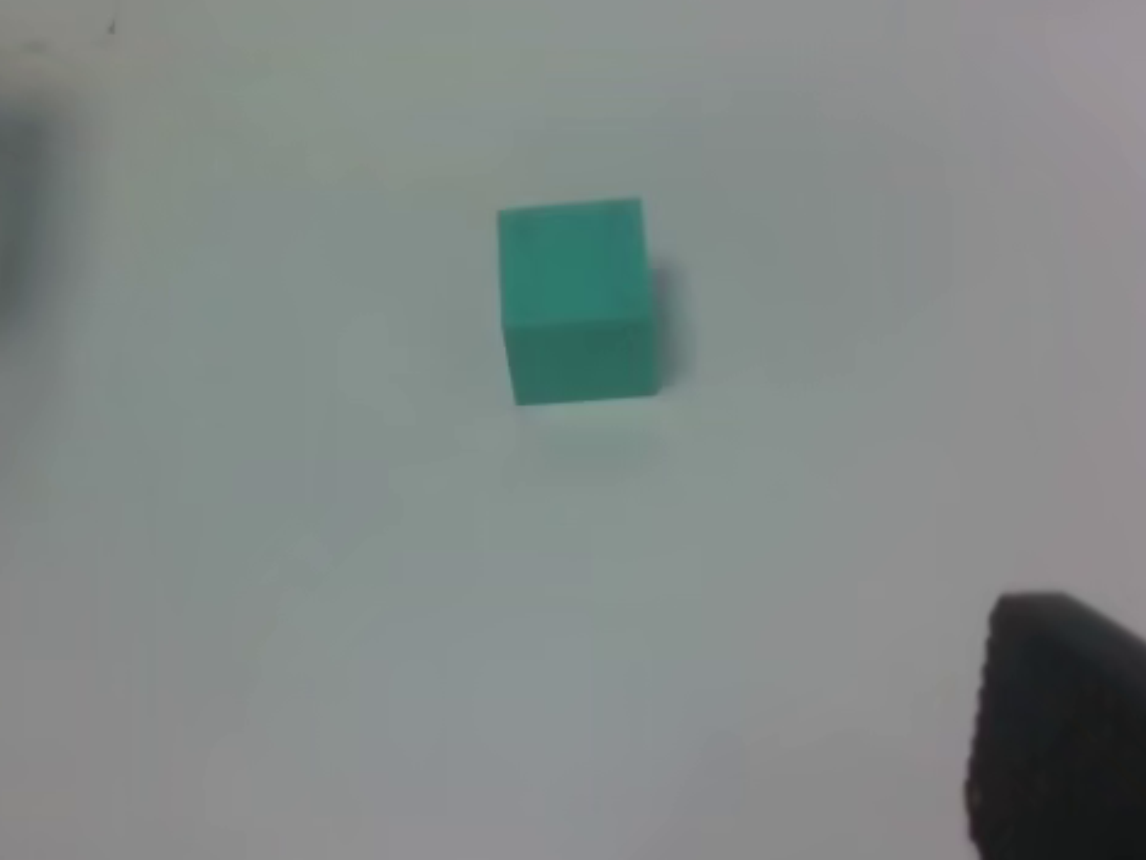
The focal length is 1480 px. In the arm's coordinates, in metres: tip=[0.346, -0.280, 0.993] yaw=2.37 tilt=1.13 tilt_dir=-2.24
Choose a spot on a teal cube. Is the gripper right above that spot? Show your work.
Teal cube: at (580, 331)
Spot straight below the gripper: below the picture
Offset right in the picture ≈ 0.018 m
Offset up in the picture ≈ 0.196 m
Picture right, in the arm's axes = (cos(yaw), sin(yaw)) = (cos(2.37), sin(2.37)) = (-0.717, 0.697)
Picture up, in the arm's axes = (-sin(yaw), cos(yaw)) = (-0.697, -0.717)
Move = offset right * picture right + offset up * picture up = 0.018 * (-0.717, 0.697) + 0.196 * (-0.697, -0.717) = (-0.150, -0.128) m
Goal = tip + move = (0.346, -0.280) + (-0.150, -0.128) = (0.196, -0.408) m
Distance to move = sqrt((-0.150)^2 + (-0.128)^2) = 0.197 m
Lined up (within 0.02 m)? 0.197 >= 0.02, so no
